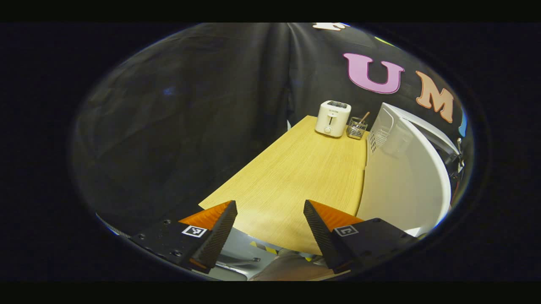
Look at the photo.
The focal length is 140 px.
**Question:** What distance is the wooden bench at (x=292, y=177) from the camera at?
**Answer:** 353 mm

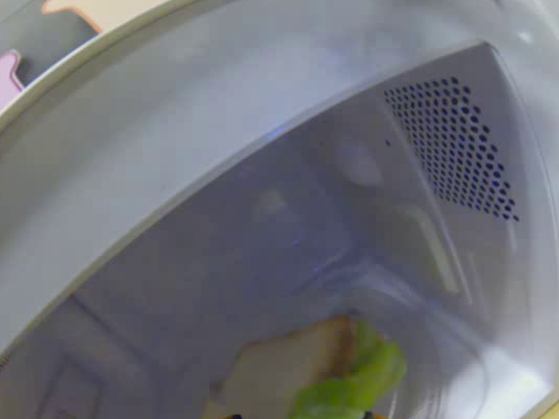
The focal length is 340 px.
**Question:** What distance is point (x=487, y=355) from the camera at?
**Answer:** 148 mm

